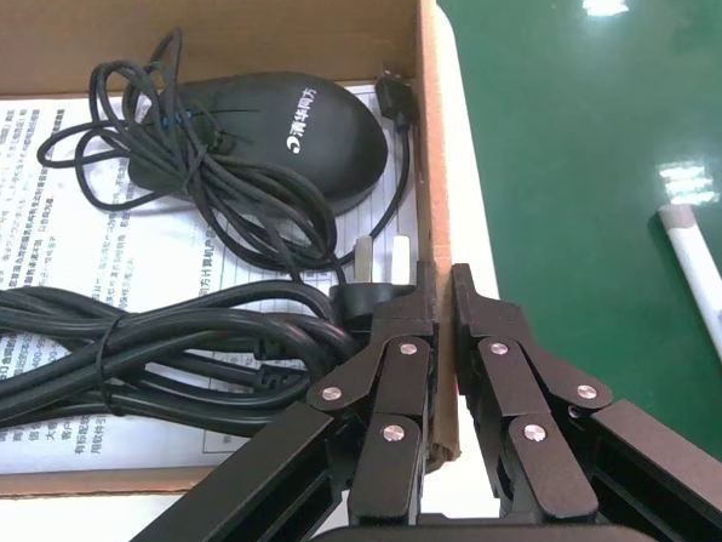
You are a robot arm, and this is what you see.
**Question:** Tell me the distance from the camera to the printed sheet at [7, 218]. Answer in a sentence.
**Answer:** From the lens, the printed sheet at [7, 218] is about 24.2 cm away.

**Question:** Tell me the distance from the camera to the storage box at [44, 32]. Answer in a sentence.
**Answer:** The camera sees the storage box at [44, 32] at a depth of 24.0 cm.

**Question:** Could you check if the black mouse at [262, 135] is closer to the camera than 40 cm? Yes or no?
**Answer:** yes

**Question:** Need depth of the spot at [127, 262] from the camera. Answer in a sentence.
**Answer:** The distance between the lens and the spot at [127, 262] is 23.3 cm.

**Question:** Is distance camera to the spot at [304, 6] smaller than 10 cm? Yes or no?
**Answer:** no

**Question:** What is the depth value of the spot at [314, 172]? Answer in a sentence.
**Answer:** The spot at [314, 172] is at a depth of 20.6 cm.

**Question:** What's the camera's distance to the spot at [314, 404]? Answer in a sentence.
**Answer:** From the lens, the spot at [314, 404] is about 9.7 cm away.

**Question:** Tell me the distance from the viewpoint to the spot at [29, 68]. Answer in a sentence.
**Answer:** From the lens, the spot at [29, 68] is about 25.5 cm away.

